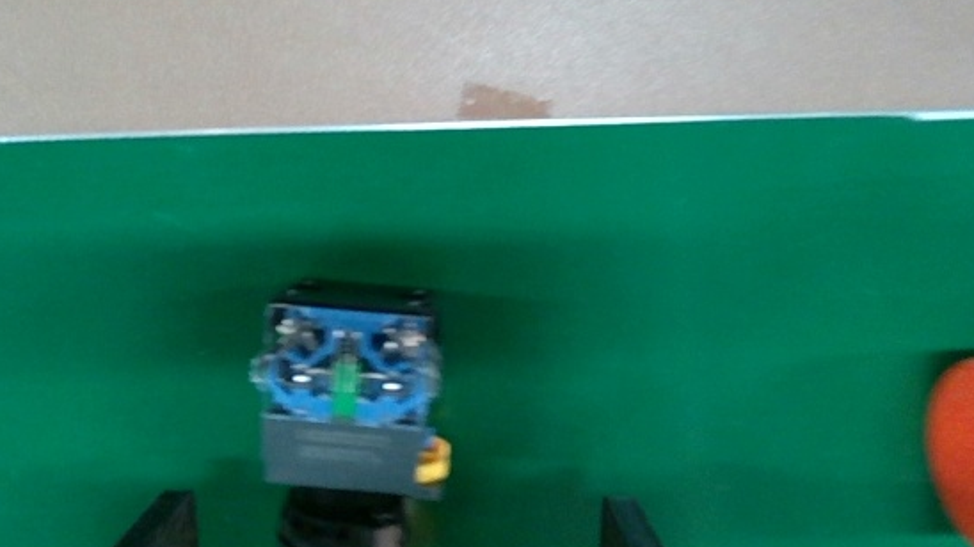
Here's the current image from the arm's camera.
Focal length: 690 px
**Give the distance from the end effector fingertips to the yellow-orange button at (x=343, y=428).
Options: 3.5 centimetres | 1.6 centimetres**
3.5 centimetres

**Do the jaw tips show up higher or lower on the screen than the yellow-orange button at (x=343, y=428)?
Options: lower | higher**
lower

